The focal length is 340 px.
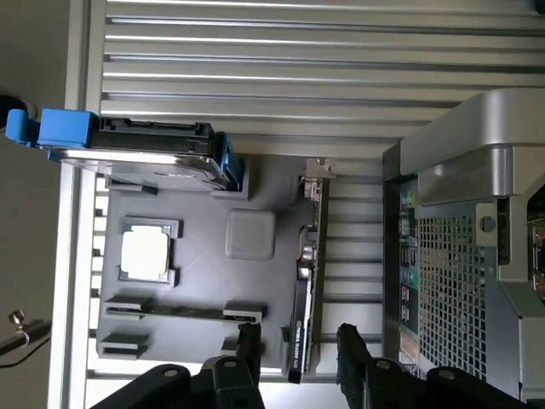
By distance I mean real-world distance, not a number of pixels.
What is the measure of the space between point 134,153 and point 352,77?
25.1 cm

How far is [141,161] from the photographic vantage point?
18.8cm

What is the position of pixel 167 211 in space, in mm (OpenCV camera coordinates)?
(-104, 3, 332)

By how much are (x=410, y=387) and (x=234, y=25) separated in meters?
0.361

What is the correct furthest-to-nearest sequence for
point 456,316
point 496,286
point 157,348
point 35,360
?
point 35,360 > point 157,348 > point 456,316 > point 496,286

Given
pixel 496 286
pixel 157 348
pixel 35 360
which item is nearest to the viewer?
pixel 496 286

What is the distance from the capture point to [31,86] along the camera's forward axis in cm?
124.5

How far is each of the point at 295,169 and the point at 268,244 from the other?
16.0 centimetres

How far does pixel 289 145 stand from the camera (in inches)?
13.49

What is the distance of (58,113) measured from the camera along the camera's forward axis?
0.583 feet

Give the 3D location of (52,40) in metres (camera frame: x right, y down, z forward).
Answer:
(-0.828, -0.634, 1.250)

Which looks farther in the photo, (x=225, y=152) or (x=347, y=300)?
(x=347, y=300)

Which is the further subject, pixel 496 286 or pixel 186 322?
pixel 186 322

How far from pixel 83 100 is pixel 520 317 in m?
0.409

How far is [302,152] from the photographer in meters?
0.342

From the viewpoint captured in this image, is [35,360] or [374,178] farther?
[35,360]

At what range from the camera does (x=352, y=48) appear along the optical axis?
0.349m

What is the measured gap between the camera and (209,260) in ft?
1.082

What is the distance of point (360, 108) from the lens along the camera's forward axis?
346mm

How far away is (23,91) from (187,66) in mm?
1267

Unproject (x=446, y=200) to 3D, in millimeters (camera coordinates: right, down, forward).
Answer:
(125, -6, 237)

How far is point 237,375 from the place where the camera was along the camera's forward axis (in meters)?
0.098

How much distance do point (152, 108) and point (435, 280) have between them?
30.7 cm
